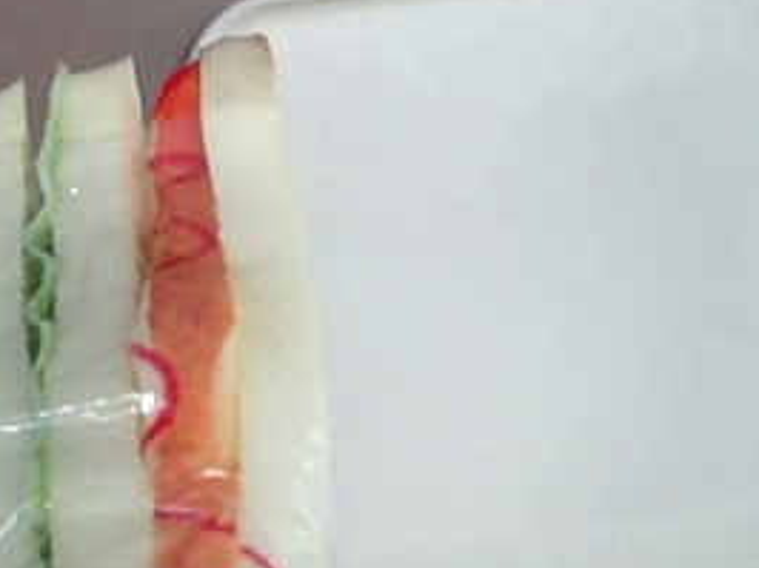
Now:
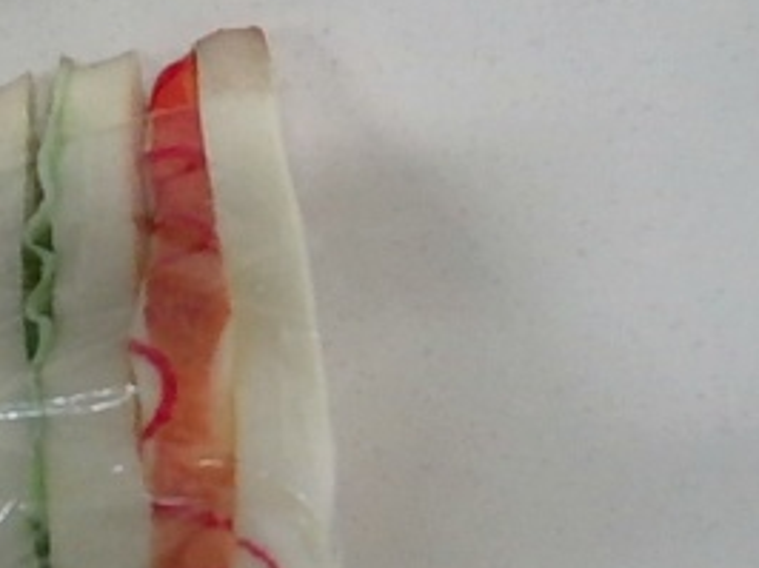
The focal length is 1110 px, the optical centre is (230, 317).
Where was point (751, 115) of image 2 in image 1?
[685, 198]
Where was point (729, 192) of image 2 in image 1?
[675, 232]
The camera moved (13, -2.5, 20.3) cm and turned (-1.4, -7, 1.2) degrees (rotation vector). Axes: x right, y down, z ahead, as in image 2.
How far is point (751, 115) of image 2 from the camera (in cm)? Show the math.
Same point in image 1: (685, 198)
Lens distortion: small
Without the rotation = (685, 198) rotated by (1.4, 7, -1.2) degrees = (851, 151)
Shift in x = 851 − 751 = 100 px
Pixels from centre = 851 − 230 = 621 px
Depth = (focal length × move right − pixels from centre × move ahead) ÷ shift = (1110 × 13 − 621 × 20.3) ÷ 100 = (14430 − 12606.3) ÷ 100 = 1823.7 ÷ 100 = 18.2 cm
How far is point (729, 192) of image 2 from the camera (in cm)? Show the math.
Same point in image 1: (675, 232)
Lens distortion: small
Without the rotation = (675, 232) rotated by (1.4, 7, -1.2) degrees = (840, 187)
Shift in x = 840 − 729 = 111 px
Pixels from centre = 840 − 230 = 610 px
Depth = (focal length × move right − pixels from centre × move ahead) ÷ shift = (1110 × 13 − 610 × 20.3) ÷ 111 = (14430 − 12383) ÷ 111 = 2047 ÷ 111 = 18.4 cm
